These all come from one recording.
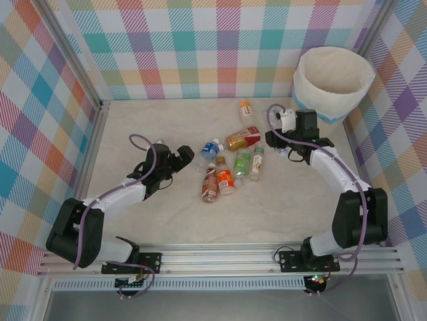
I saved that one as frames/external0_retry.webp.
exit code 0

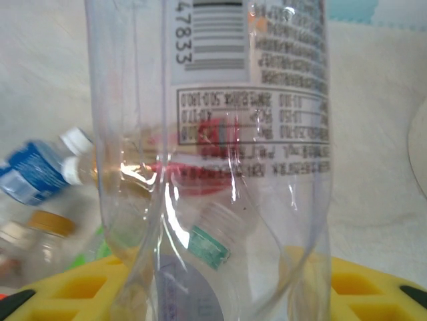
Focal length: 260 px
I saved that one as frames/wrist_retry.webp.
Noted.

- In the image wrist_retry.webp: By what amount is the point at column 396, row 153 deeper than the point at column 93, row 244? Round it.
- 0.05 meters
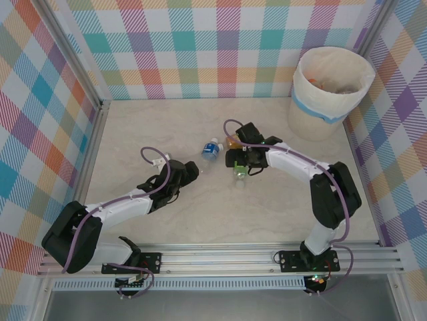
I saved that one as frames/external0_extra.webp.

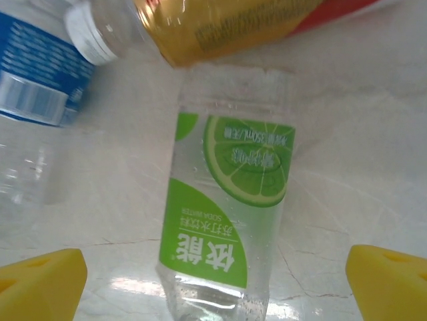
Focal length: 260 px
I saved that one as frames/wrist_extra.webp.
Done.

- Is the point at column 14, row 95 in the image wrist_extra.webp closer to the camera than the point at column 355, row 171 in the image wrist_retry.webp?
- Yes
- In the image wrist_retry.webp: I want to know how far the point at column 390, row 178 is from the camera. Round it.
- 0.26 meters
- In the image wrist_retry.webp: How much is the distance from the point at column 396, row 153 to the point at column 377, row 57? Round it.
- 0.13 meters
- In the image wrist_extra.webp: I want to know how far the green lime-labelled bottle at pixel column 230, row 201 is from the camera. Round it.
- 0.11 meters
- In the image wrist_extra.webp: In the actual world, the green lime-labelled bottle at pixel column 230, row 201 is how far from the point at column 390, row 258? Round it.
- 0.06 meters
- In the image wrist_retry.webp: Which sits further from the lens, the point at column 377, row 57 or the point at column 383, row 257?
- The point at column 377, row 57
